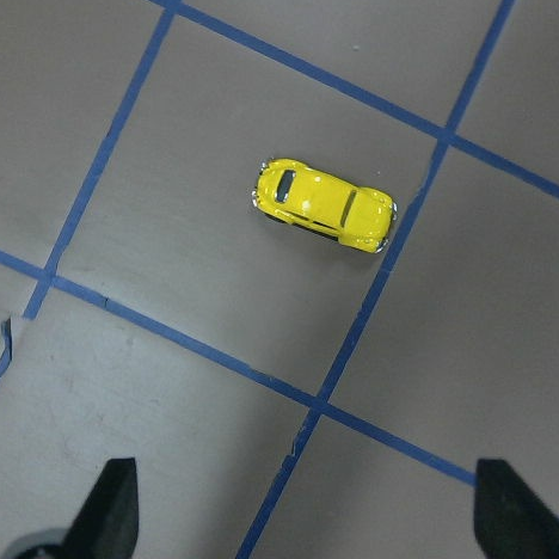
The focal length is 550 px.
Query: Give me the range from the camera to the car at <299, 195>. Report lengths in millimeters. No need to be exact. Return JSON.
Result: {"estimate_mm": 410}
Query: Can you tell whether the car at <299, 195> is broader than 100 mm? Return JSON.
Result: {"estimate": false}
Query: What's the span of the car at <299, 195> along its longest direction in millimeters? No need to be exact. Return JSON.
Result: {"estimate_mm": 109}
